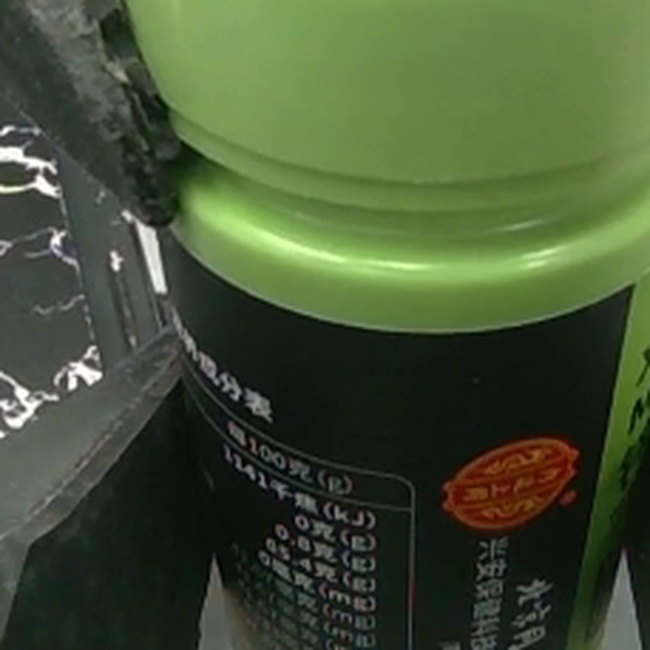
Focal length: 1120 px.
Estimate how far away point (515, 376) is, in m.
0.086
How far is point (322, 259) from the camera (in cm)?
7.8
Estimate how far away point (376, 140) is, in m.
0.070
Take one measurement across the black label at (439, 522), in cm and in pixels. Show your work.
Physical span ≈ 3.6 cm
Endpoints: (214, 497), (586, 539)
Span in the image = sqrt((586 - 214)^2 + (539 - 497)^2) = 374 px
